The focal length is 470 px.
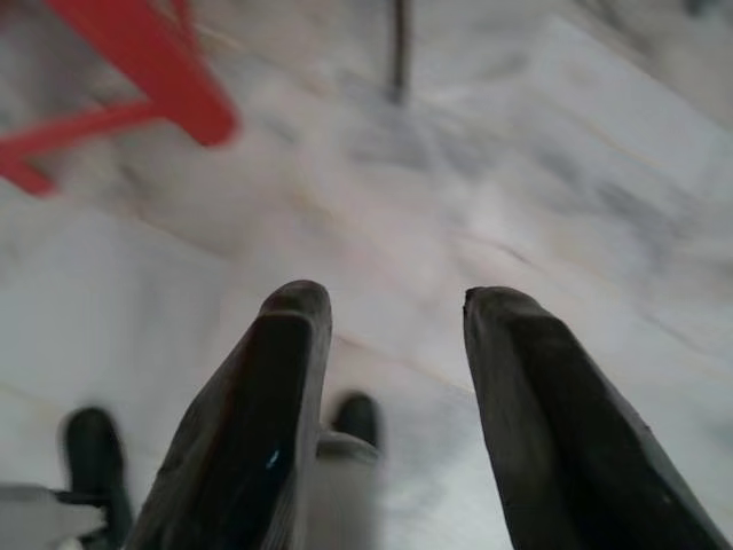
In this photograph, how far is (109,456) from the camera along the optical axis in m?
0.59

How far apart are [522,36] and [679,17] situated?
290 millimetres

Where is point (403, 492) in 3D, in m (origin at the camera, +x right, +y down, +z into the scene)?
(0.051, 0.292, 0.604)

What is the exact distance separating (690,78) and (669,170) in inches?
7.32

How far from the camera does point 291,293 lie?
8.5 centimetres

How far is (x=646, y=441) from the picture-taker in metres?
0.06

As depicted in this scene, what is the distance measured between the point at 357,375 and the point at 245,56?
0.54 metres

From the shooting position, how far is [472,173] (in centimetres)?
67.3

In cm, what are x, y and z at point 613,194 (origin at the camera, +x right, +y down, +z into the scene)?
(37.9, -11.6, 70.0)

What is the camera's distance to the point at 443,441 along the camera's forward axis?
611 millimetres

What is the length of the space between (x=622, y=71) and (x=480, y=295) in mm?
866

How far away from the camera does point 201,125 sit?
630 millimetres

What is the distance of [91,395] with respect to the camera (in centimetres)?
63.2

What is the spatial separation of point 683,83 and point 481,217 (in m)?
0.46

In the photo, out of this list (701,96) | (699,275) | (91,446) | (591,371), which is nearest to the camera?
(591,371)

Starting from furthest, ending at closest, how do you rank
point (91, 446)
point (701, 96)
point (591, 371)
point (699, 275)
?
1. point (701, 96)
2. point (699, 275)
3. point (91, 446)
4. point (591, 371)

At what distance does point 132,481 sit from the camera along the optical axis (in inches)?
24.42

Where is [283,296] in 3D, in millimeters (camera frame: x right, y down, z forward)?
(-15, 5, 84)

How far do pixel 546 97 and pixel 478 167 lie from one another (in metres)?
0.19

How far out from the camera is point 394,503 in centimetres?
60.1

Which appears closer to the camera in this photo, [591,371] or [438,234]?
[591,371]

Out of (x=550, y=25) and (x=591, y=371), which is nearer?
(x=591, y=371)

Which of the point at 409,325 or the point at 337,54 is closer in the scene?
the point at 409,325
